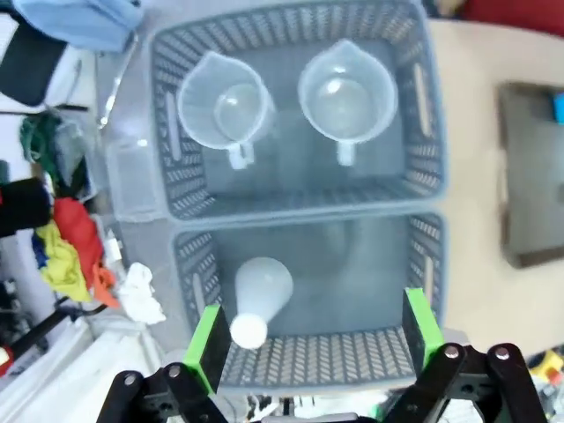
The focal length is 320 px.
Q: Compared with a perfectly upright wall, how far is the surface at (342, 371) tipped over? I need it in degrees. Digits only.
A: 2
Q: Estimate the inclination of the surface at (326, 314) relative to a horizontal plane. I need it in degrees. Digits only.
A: 2
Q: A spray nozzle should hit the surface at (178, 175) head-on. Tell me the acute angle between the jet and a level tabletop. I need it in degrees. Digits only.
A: 2
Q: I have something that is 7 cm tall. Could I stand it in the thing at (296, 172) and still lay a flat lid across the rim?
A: Yes.
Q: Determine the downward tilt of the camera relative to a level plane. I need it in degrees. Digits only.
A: 77
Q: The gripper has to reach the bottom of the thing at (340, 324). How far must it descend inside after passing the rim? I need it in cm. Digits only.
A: 12
